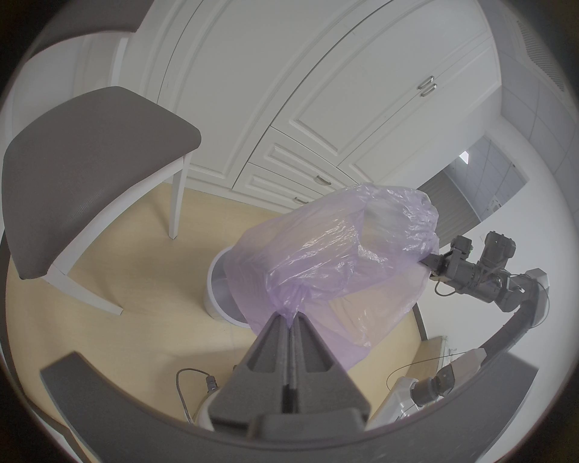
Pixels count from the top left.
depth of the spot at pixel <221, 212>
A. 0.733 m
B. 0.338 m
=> A.
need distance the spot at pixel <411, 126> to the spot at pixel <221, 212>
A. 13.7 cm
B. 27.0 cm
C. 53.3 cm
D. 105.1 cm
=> D.
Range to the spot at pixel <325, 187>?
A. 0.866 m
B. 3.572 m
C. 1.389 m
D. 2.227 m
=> A.
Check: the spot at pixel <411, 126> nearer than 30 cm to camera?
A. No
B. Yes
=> A.
